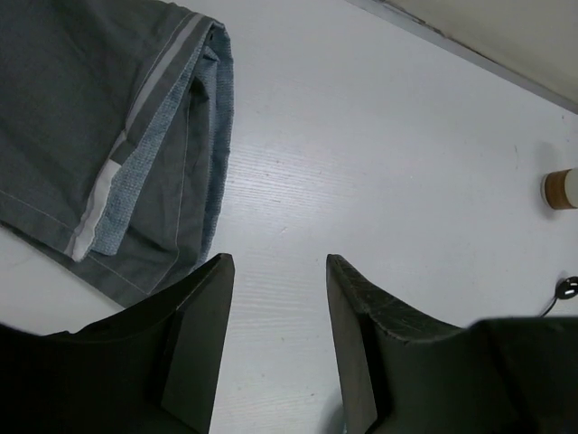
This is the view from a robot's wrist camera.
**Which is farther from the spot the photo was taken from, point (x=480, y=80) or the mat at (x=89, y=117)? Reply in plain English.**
Point (x=480, y=80) is the farther one.

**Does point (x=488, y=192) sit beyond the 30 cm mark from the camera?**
yes

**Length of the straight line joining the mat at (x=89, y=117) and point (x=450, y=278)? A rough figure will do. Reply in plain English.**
Straight line: 47 cm.

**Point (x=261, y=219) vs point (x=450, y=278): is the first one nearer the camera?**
yes

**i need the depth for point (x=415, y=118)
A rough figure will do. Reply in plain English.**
48 cm.

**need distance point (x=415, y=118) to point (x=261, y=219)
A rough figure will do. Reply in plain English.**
I'd say 27 cm.

